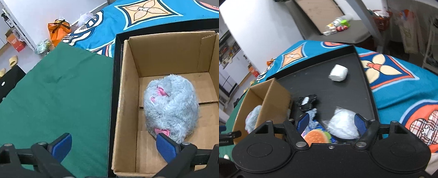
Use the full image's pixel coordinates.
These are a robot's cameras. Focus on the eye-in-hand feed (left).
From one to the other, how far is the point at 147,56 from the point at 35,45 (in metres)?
1.303

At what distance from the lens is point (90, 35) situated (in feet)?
1.518

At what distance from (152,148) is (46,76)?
1.152 feet

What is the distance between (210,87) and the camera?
22.6 cm

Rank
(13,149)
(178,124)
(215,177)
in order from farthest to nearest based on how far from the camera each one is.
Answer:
(178,124) > (13,149) > (215,177)

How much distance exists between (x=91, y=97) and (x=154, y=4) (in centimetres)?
38.5

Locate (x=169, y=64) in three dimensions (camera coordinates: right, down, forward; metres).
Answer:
(0.104, -0.042, 0.254)

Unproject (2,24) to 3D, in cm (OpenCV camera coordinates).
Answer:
(-158.3, -97.8, 176.8)

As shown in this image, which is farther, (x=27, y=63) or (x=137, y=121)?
(x=27, y=63)

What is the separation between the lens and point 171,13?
40.7 centimetres

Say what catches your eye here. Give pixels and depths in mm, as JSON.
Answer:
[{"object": "blue plush", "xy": [172, 107], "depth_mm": 169}, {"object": "box", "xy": [129, 92], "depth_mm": 205}]

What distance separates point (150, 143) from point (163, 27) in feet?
0.878

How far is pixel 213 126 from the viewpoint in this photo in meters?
0.191

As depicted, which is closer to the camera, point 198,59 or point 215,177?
point 215,177

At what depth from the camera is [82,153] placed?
10.08 inches

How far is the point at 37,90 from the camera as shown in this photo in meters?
0.407

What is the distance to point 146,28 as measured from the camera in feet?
1.134

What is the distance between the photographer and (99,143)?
0.259 meters
